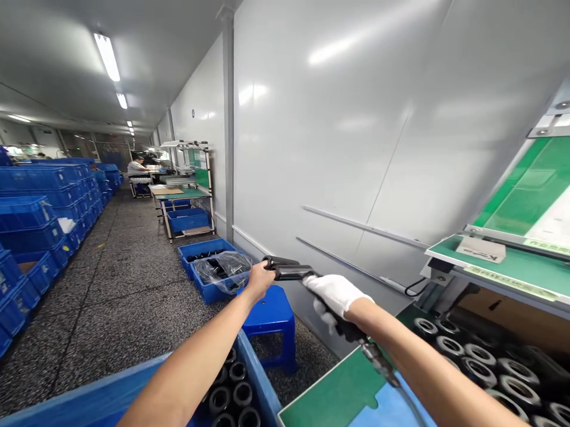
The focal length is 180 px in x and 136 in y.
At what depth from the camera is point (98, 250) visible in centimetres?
236.0

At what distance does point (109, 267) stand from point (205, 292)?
1539 millimetres

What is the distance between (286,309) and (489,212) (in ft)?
3.136

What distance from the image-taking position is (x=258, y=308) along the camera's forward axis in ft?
3.288

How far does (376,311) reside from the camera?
0.872 feet

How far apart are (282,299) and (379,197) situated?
880mm

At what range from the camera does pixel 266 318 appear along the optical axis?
3.108 feet

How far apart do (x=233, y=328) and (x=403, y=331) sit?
292 millimetres

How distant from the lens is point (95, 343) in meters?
1.135

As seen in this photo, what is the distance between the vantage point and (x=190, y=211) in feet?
9.075

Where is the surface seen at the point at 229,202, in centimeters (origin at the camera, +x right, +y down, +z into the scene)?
(-65.3, -16.6, 207.7)

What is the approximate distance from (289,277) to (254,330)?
0.708 metres

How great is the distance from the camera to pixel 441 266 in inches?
19.18

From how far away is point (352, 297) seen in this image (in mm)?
291

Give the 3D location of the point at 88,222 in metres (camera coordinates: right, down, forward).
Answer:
(-3.356, 0.199, 2.761)

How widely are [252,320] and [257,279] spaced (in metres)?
0.709

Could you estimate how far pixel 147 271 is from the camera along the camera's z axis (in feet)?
6.360

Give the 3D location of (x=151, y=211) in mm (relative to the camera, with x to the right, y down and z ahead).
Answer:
(-3162, -75, 4007)
